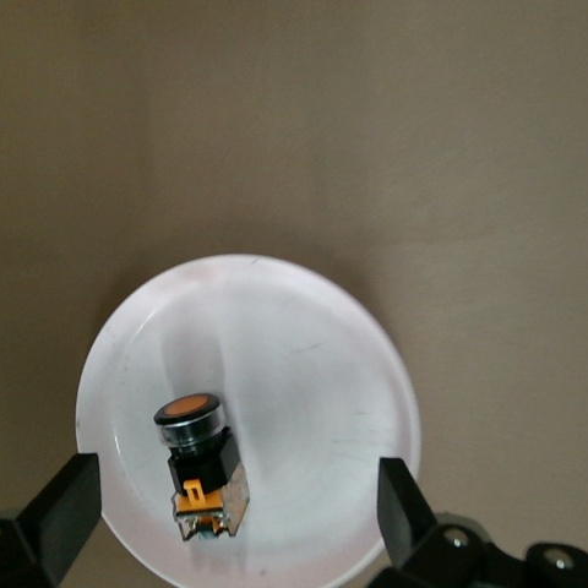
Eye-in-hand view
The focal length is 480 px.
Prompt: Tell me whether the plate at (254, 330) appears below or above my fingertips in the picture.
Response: above

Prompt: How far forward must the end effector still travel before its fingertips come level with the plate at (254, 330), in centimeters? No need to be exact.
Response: 10 centimeters

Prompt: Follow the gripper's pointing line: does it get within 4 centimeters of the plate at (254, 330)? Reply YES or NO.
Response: YES

